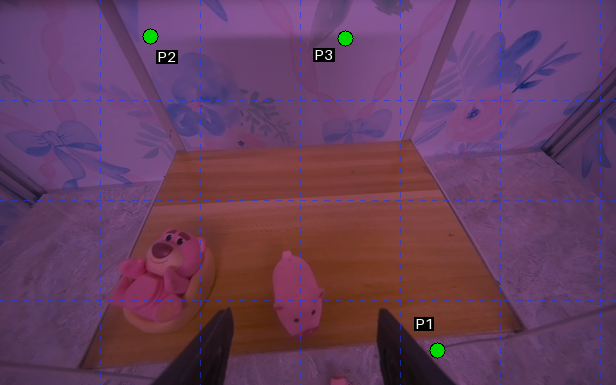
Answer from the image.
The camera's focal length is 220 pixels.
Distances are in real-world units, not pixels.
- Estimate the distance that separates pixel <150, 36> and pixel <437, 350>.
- About 552 mm
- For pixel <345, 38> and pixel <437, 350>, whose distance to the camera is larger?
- Pixel <345, 38>
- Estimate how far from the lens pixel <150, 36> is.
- About 302 mm
